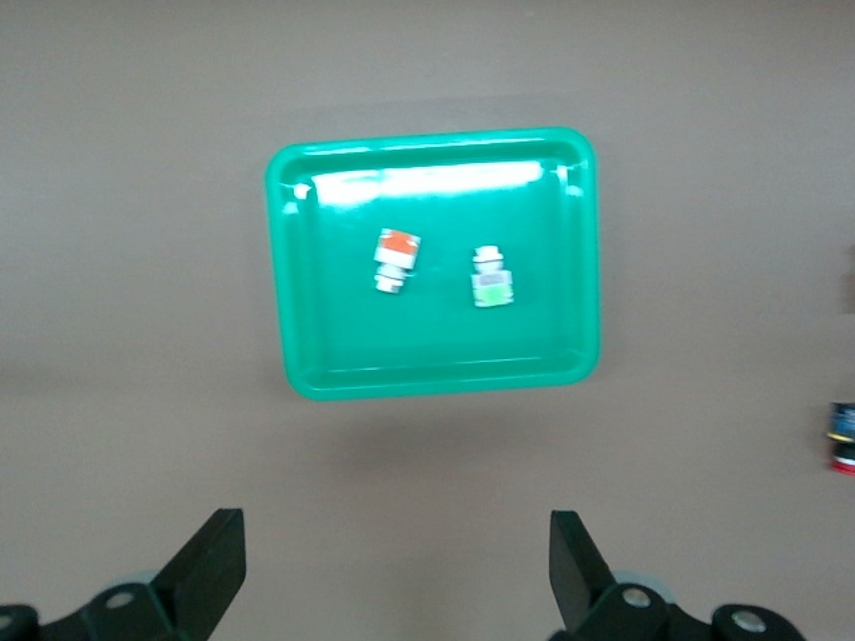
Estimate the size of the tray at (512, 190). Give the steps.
Physical size ≈ 33.0 cm
Opposite edges: (274, 274), (596, 253)
Size in the image = √((596 - 274)² + (274 - 253)²) = 323 px
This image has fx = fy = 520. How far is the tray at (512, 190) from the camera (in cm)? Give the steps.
Distance = focal length · physical size / size in the image = 520 · 33.0 / 323 = 53.1 cm
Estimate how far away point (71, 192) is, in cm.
54.0
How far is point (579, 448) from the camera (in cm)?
59.1
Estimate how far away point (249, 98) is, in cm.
52.9
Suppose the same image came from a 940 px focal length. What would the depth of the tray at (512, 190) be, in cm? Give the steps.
Distance = focal length · physical size / size in the image = 940 · 33.0 / 323 = 96.0 cm
